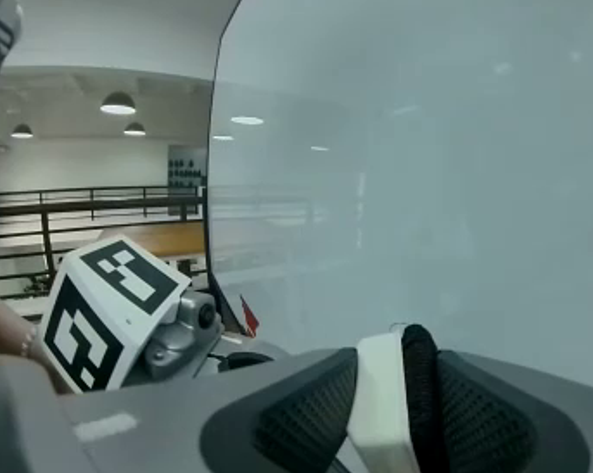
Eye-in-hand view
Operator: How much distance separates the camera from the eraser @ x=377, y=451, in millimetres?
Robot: 87
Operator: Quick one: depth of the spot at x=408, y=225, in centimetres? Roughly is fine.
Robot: 17
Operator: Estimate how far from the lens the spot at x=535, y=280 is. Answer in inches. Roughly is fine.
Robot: 4
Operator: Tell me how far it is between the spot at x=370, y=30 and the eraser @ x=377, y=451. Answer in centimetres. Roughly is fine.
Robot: 27
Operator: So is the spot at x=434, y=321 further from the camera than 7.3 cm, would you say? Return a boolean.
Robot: True
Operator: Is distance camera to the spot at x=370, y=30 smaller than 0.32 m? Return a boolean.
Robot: True
